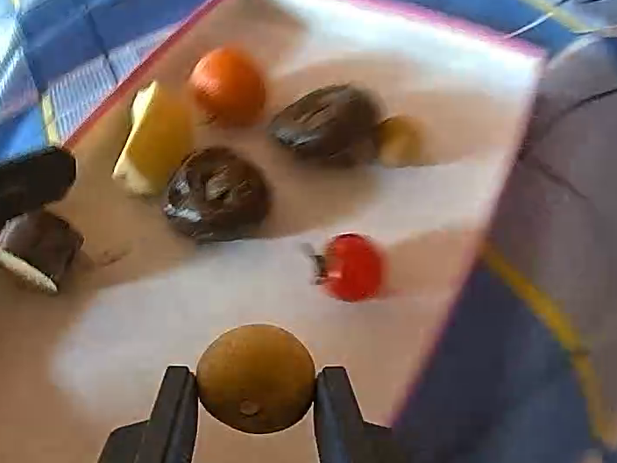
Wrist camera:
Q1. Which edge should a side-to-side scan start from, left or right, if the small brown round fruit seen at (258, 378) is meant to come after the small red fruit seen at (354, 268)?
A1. right

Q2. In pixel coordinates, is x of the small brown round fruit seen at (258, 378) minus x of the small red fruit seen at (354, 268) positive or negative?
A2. negative

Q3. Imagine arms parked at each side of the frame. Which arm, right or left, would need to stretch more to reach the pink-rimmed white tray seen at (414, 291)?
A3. left

